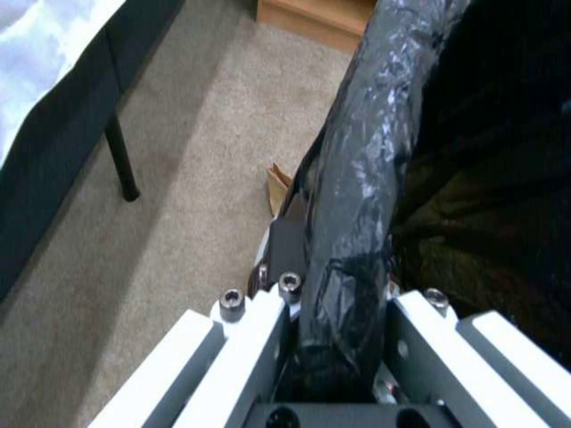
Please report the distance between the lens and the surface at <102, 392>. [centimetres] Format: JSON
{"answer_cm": 41.7}
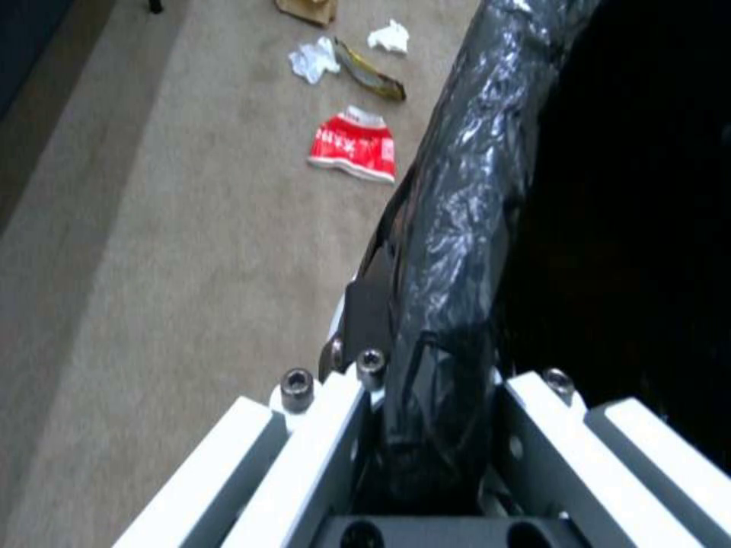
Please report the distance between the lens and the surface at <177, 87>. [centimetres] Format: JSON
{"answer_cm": 76.4}
